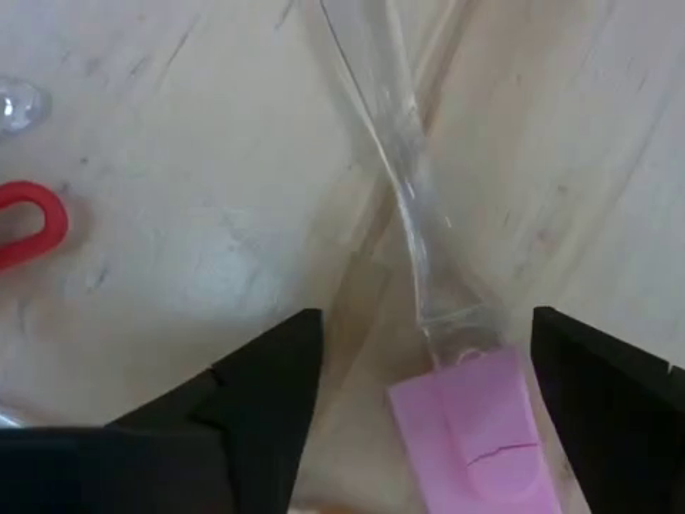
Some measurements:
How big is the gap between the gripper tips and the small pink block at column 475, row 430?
About 2.7 centimeters.
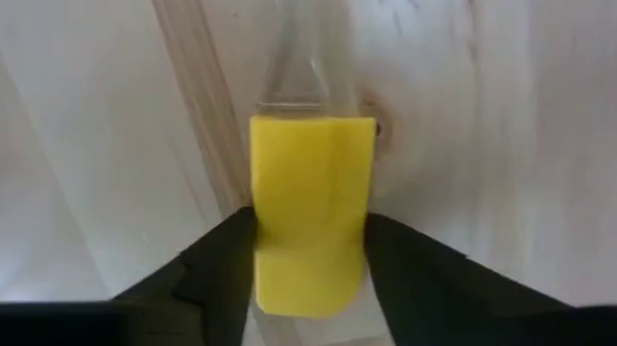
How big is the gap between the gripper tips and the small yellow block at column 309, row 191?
About 1.9 centimeters.
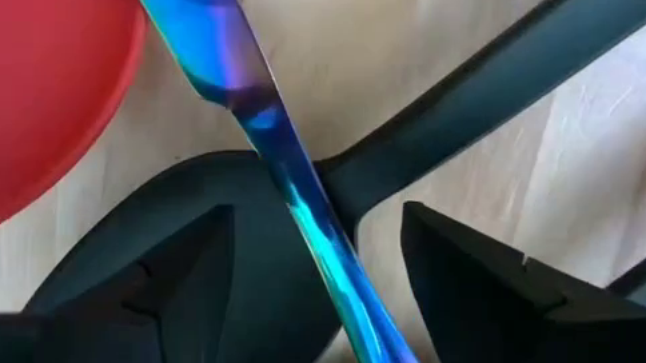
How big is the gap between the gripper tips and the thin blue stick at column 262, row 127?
About 3.1 centimeters.
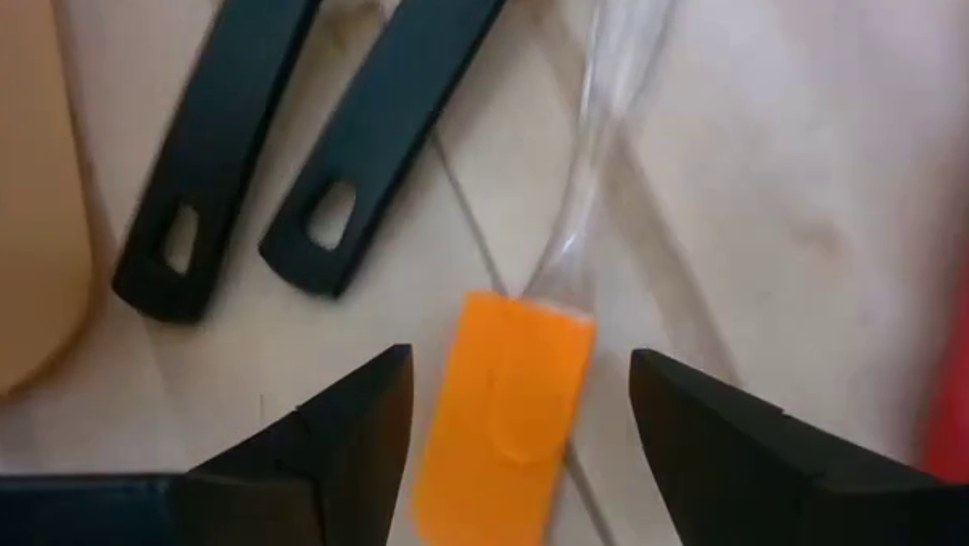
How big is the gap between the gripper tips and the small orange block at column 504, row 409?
About 2.1 centimeters.
